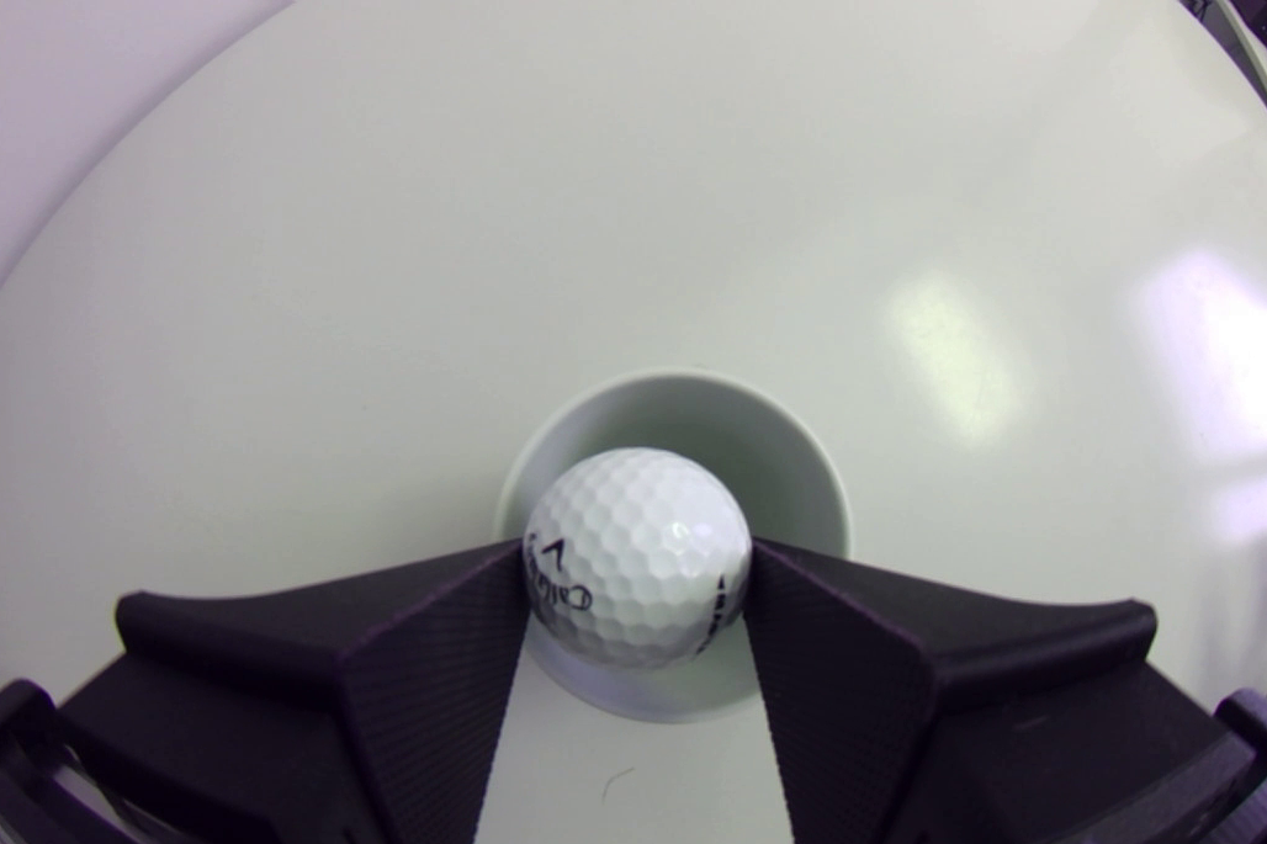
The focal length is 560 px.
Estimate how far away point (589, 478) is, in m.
0.119
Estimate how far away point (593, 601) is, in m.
0.107
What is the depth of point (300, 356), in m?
0.237
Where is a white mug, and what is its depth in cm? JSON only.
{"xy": [780, 449], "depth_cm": 15.5}
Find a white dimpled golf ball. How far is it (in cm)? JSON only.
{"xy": [636, 558], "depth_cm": 10.7}
